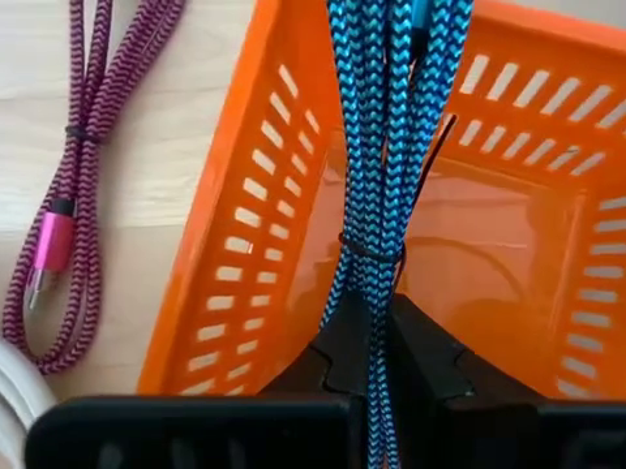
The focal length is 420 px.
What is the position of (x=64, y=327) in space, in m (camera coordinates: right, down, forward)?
(-0.082, 0.031, 0.143)

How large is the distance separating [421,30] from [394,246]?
4.3cm

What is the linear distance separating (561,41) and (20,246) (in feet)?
0.563

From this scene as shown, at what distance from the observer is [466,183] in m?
0.137

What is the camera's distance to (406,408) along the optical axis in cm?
7.5

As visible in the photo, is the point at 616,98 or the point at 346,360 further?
the point at 616,98

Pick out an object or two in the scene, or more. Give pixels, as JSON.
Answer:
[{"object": "orange basket", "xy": [238, 248]}, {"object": "bundled blue braided cable", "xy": [371, 170]}, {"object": "pink braided cable", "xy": [74, 196]}]

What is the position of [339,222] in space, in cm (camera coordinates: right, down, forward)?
(0.9, -0.4, 13.9)

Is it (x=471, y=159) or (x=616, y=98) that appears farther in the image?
(x=471, y=159)

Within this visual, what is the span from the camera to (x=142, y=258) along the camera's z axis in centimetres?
14.6

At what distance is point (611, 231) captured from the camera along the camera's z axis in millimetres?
120

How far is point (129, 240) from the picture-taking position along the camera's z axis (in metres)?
0.147

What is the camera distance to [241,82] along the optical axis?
0.088 metres

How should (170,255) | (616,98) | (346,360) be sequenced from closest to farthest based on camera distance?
(346,360) → (616,98) → (170,255)

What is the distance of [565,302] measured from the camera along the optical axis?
0.130 m

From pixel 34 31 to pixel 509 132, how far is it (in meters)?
0.167

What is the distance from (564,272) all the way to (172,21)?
158 millimetres

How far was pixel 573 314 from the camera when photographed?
127 mm
